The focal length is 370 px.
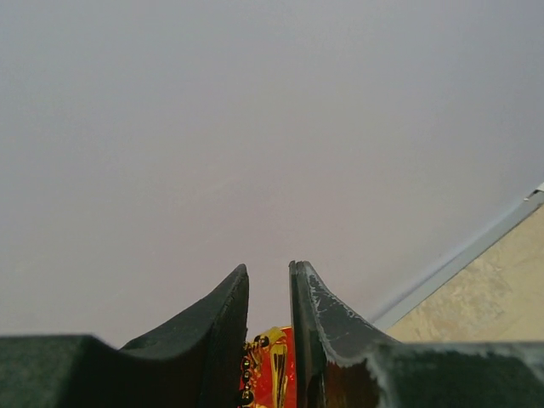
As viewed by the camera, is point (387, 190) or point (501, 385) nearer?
point (501, 385)

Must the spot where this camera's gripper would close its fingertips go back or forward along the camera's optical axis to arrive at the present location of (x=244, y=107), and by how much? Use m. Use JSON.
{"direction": "forward", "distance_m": 0.188}

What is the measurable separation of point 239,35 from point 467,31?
0.948 feet

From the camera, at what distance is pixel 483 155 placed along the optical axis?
514mm

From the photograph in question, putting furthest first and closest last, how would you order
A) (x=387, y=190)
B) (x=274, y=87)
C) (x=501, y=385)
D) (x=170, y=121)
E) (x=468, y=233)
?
(x=468, y=233) > (x=387, y=190) > (x=274, y=87) > (x=170, y=121) > (x=501, y=385)

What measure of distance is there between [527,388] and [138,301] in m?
0.361

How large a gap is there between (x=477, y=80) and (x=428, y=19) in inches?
4.77

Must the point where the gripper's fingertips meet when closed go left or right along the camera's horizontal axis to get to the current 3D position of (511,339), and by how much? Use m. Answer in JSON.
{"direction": "right", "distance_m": 0.021}

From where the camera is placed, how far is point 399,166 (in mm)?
445

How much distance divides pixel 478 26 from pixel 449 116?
0.110 m

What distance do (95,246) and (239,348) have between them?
0.812 ft

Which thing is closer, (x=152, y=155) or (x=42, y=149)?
(x=42, y=149)

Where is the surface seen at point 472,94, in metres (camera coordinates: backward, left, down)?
(-0.462, -0.262, -0.143)

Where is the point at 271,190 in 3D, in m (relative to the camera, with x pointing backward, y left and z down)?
(-0.376, 0.000, -0.013)

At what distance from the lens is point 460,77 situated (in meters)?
0.442

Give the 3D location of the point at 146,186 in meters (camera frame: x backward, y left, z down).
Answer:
(-0.320, 0.107, -0.015)

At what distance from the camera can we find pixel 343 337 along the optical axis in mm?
73

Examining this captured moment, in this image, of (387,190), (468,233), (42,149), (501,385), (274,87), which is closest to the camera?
(501,385)

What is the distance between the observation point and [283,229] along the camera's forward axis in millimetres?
398

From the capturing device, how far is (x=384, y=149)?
426 mm

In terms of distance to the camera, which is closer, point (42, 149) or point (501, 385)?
point (501, 385)

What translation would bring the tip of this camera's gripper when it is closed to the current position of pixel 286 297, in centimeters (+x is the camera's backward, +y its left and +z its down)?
(-28.2, -1.6, 8.3)

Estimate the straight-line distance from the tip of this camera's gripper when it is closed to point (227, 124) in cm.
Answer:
21.4

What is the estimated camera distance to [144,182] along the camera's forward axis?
318 millimetres

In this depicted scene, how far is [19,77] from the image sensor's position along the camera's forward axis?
261mm

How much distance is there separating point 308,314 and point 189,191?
26.4cm

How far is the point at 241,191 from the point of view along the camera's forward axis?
361 millimetres
